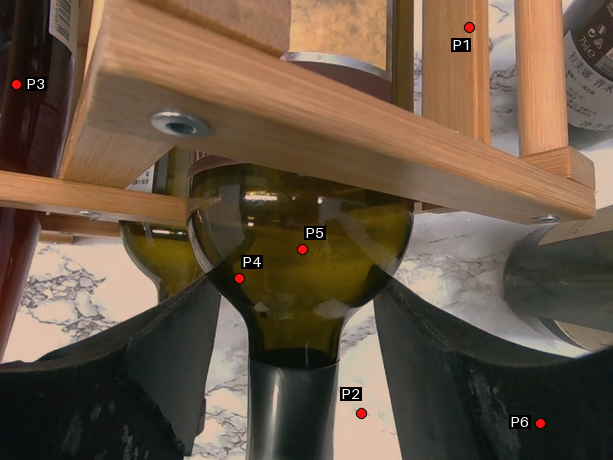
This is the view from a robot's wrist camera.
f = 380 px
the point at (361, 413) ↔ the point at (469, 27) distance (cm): 23.7
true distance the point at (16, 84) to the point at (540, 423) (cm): 20.5
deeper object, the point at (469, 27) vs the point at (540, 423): point at (469, 27)
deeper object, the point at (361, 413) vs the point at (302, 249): point at (361, 413)
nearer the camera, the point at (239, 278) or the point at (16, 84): point at (239, 278)
